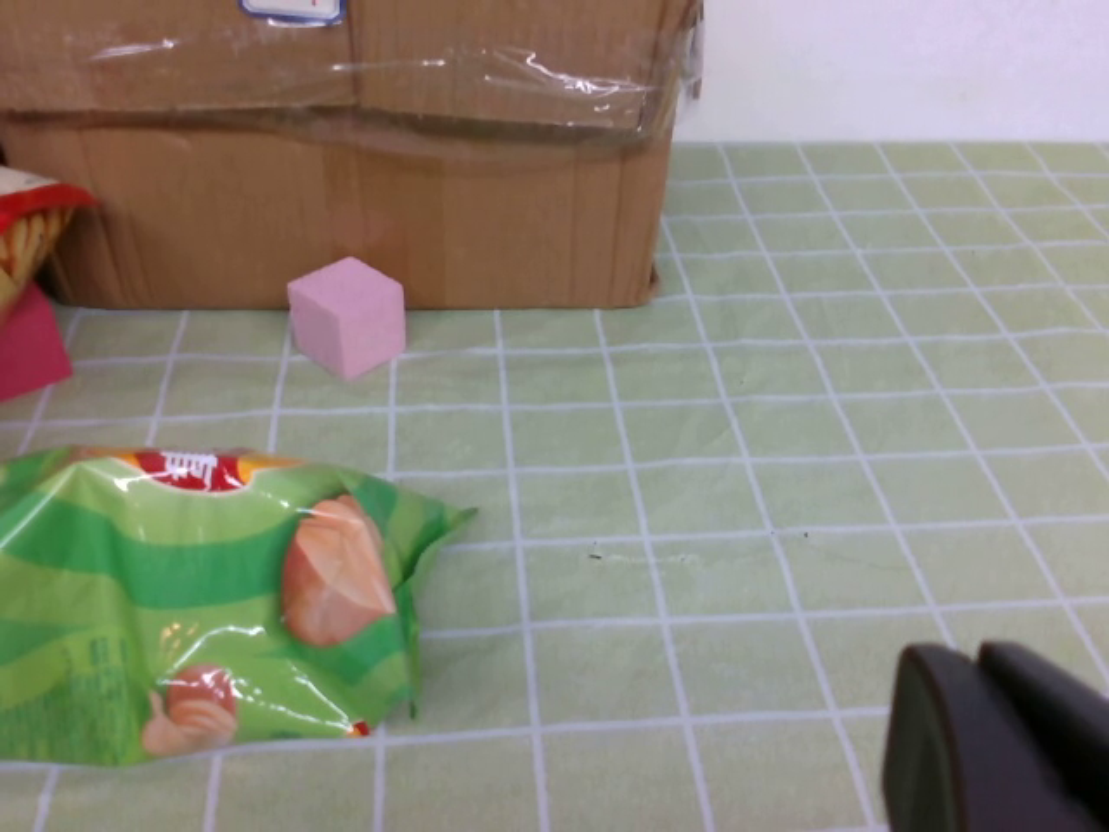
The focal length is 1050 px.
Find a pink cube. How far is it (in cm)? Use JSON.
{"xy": [347, 314], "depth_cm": 45.1}
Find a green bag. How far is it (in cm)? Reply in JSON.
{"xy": [193, 609], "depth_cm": 30.1}
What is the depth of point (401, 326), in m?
0.48
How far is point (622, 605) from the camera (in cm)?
37.9
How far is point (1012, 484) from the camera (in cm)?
43.6
